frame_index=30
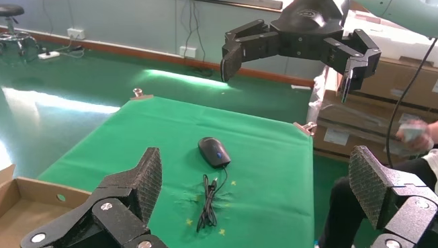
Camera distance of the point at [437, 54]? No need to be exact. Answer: ~1.7 m.
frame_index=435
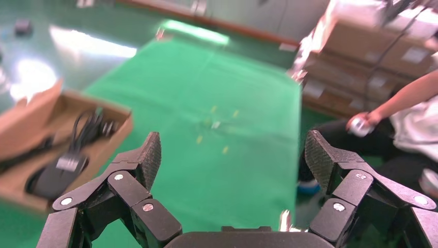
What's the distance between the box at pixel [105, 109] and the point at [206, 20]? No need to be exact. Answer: ~2.9 m.
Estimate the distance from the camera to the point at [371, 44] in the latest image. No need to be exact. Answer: ~1.6 m.
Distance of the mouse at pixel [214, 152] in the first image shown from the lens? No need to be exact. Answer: ~0.7 m.
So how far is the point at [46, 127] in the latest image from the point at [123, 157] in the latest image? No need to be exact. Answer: ~0.5 m.
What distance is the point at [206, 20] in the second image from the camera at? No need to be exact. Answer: ~3.1 m.
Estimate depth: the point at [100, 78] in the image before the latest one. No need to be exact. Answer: ~3.0 m.
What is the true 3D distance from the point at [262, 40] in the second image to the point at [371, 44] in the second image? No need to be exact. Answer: ~1.6 m.
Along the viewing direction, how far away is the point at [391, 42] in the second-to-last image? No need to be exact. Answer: ~1.7 m.
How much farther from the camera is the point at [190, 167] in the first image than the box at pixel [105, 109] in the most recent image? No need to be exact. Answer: 0.2 m.
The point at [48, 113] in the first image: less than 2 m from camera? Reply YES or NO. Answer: NO.
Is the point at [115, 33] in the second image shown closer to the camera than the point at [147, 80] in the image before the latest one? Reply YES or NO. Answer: YES.
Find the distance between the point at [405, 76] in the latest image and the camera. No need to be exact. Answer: ~1.6 m.
